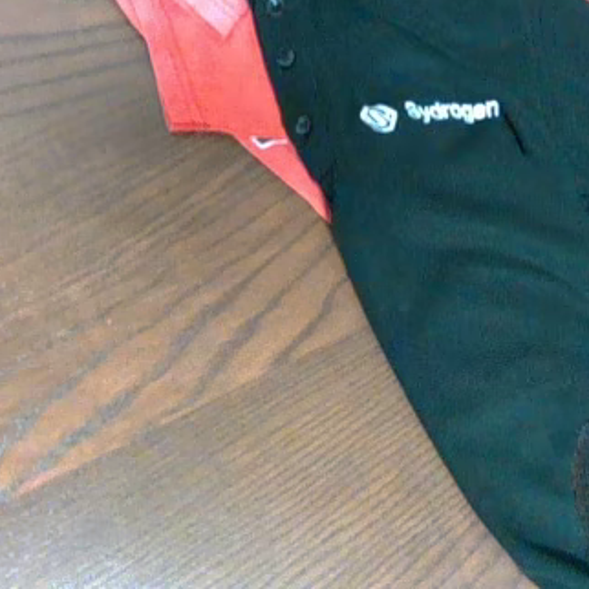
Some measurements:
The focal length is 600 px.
(1) How far should the end effector advance along its axis to be level with the black polo shirt near (511, 143)? Report lengths in mm. Format: JSON
Solution: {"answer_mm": 282}
(2) In which direction and by how much should the end effector translate sideways to align with the black polo shirt near (511, 143)? Report lengths in mm. Format: JSON Count right as positive.
Solution: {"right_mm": 139}
